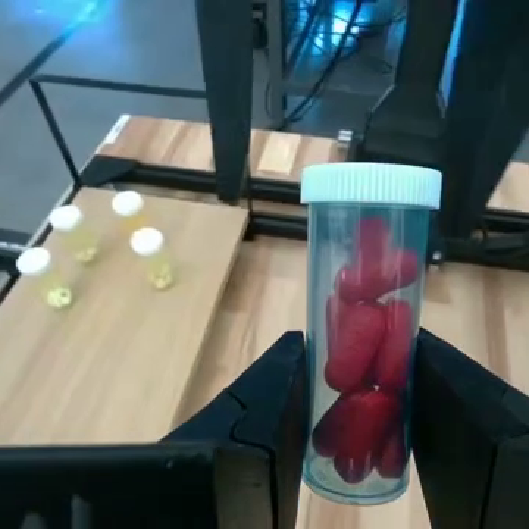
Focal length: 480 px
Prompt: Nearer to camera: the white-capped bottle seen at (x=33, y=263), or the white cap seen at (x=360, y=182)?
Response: the white cap

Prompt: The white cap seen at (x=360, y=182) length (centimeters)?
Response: about 2.6cm

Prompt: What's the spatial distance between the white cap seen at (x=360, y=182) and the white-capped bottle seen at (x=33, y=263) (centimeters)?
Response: about 38.7cm

